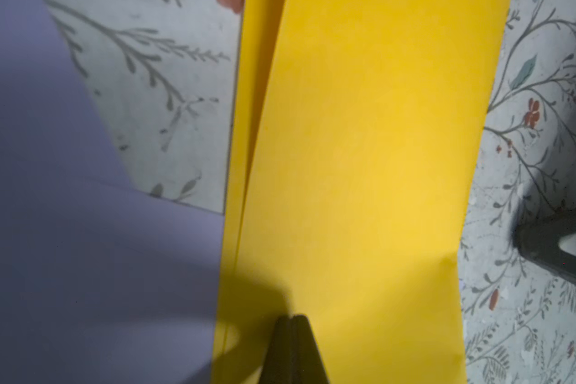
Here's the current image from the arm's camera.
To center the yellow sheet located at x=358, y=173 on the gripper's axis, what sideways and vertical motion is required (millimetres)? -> right: 23 / up: 36
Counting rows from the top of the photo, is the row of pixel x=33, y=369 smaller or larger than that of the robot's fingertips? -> larger
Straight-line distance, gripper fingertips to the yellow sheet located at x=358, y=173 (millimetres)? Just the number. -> 51
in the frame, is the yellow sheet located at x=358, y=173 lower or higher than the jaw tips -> higher
